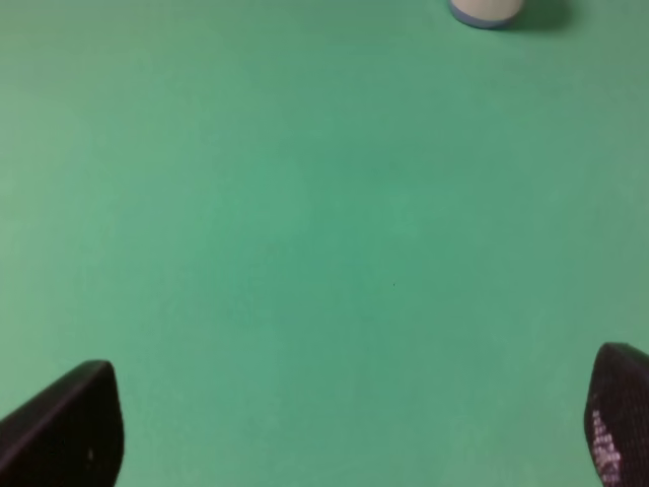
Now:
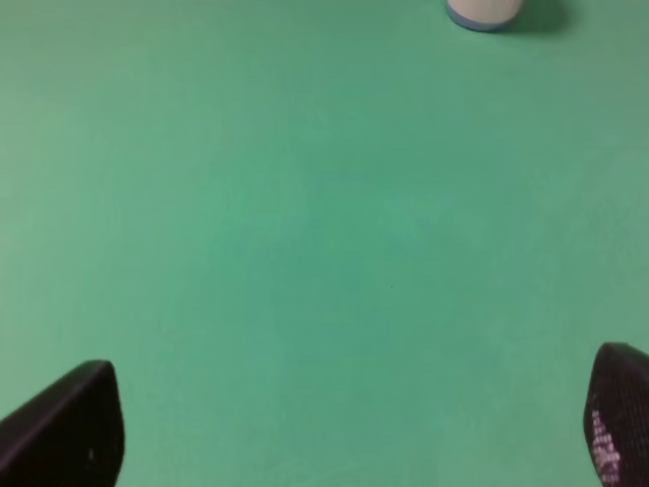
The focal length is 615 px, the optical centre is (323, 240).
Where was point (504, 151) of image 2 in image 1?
[506, 149]
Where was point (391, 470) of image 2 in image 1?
[391, 470]
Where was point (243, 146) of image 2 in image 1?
[244, 144]
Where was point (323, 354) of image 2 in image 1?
[323, 353]
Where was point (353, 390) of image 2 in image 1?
[353, 389]
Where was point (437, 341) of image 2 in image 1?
[438, 340]
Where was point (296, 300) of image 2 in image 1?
[296, 299]
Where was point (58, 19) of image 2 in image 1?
[58, 16]
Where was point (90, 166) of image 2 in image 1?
[90, 164]
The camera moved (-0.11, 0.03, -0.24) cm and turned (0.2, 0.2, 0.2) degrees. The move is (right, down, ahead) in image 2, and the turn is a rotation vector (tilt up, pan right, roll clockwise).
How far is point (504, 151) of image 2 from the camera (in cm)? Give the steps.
Match in image 1: (506, 149)
Lens distortion: small
Without the rotation = (506, 149) rotated by (-0.2, -0.2, -0.2) degrees = (503, 151)
Parallax in x = 503 - 504 = -1 px, too small to triangulate
Depth ≈ 45.0 cm
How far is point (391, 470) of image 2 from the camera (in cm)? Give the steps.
Match in image 1: (391, 470)
Lens distortion: small
Without the rotation = (391, 470) rotated by (-0.2, -0.2, -0.2) degrees = (390, 472)
Parallax in y = 472 - 470 = 2 px, too small to triangulate
Depth ≈ 33.3 cm
